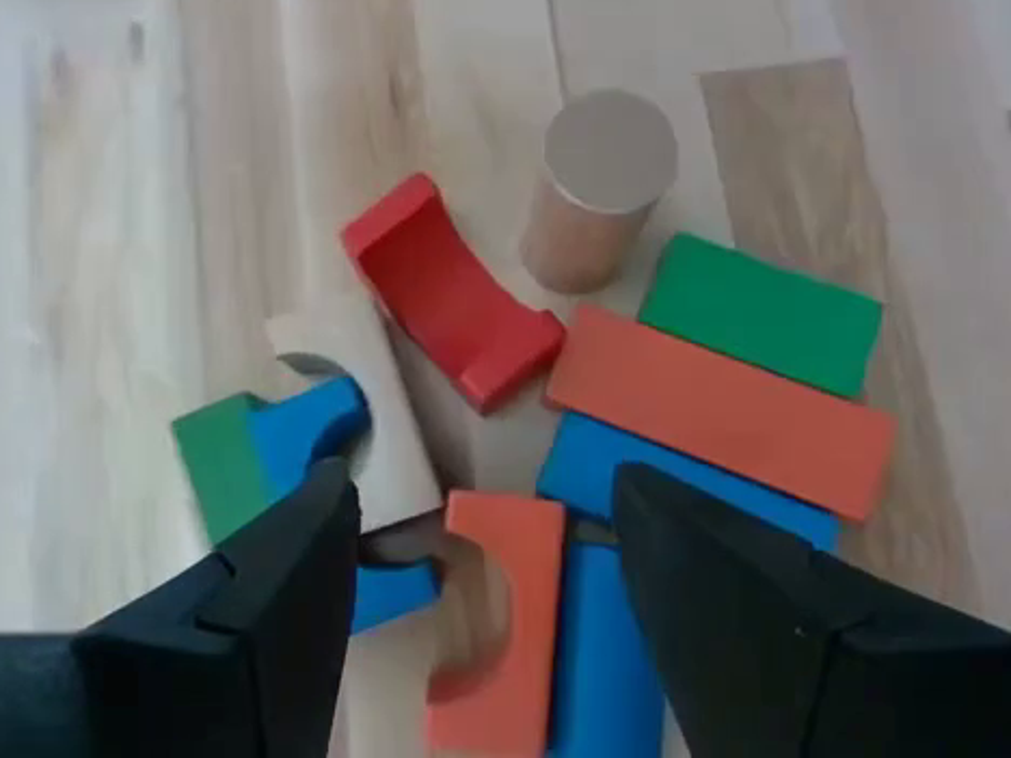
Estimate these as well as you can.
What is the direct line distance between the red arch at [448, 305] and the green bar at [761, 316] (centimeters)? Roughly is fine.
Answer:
9 cm.
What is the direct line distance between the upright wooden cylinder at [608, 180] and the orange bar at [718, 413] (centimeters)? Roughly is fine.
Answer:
7 cm.
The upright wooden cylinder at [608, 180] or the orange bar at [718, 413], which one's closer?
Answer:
The upright wooden cylinder.
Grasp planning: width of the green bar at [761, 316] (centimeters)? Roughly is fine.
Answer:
3 cm.
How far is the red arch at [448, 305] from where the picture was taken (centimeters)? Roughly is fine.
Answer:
20 cm.
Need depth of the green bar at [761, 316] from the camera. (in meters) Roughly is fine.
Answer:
0.19 m.
